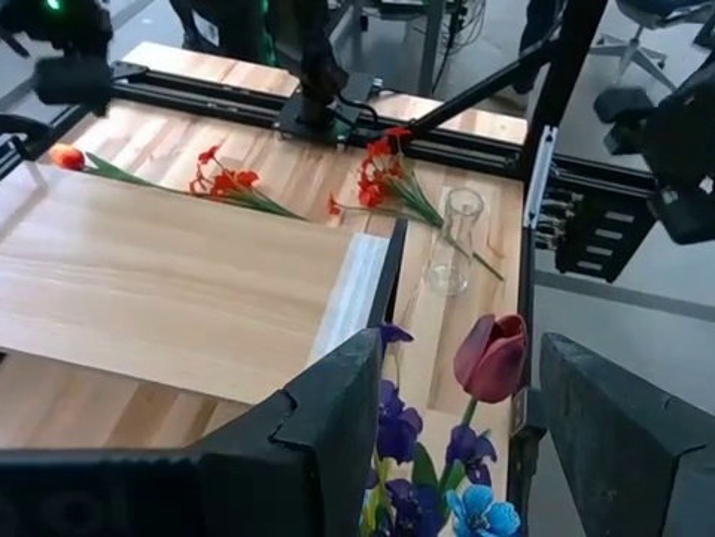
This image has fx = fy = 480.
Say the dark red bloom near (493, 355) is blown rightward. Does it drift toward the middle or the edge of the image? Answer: the edge
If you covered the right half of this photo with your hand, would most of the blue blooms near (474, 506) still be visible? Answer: no
